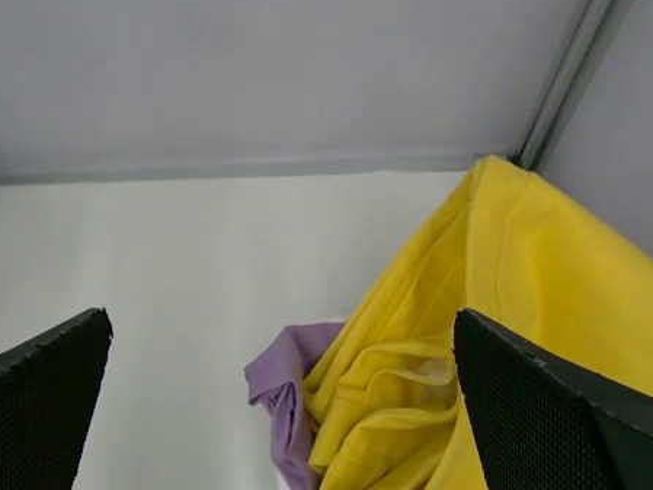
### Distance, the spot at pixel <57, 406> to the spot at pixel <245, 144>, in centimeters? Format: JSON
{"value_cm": 58.6}

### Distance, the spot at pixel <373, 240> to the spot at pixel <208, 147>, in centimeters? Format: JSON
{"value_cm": 22.6}

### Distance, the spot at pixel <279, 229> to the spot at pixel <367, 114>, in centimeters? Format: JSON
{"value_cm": 16.3}

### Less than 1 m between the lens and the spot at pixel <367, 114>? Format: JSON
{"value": true}

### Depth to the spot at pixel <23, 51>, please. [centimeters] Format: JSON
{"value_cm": 54.0}

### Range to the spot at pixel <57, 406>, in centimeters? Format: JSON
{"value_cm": 11.3}

